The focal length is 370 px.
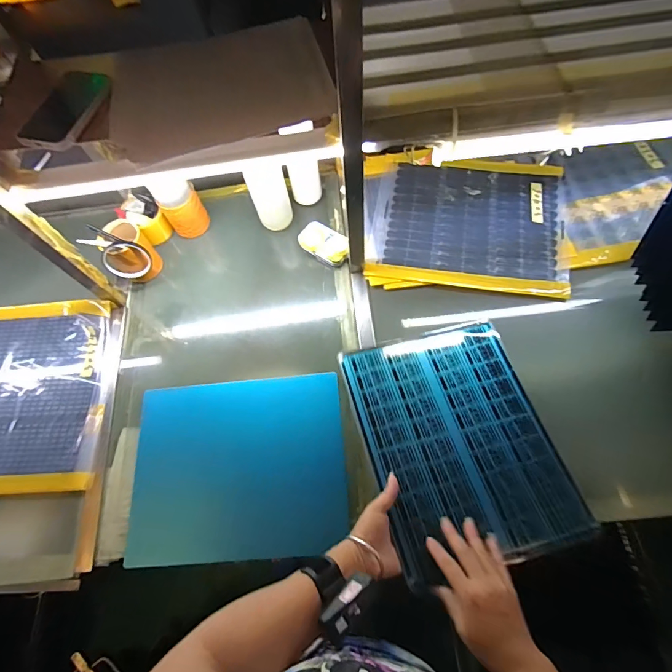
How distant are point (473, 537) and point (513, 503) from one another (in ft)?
0.287

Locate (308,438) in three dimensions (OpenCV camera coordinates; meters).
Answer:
(-0.049, 0.181, 0.646)

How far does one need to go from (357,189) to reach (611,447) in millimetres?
683

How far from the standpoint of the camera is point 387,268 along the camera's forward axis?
0.743m

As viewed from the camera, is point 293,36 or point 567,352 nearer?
point 293,36

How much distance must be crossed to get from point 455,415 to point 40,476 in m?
0.686

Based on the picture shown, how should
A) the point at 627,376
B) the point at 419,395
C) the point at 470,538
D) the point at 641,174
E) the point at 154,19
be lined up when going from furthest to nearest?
the point at 154,19
the point at 641,174
the point at 627,376
the point at 419,395
the point at 470,538

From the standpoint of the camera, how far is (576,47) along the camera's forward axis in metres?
0.513

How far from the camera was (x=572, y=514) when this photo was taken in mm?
512

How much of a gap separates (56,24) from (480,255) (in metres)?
1.430

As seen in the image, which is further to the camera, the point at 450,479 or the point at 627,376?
the point at 627,376

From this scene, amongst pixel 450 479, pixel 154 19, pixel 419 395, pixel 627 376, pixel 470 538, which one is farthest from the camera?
pixel 154 19

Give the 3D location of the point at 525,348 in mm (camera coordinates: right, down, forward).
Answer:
(438, 30, 857)

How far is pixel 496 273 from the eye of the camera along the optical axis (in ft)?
2.382

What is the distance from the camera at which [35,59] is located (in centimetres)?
58.5

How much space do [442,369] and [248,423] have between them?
36.1 cm

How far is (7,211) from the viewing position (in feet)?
1.684

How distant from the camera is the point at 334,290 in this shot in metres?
0.740

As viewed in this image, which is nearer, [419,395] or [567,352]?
[419,395]

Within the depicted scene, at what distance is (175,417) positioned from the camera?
0.644 meters

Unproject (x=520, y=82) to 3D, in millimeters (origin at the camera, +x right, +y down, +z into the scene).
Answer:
(231, -316, 480)

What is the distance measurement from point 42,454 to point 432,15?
93.1 centimetres

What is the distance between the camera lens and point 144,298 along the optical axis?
0.757 m
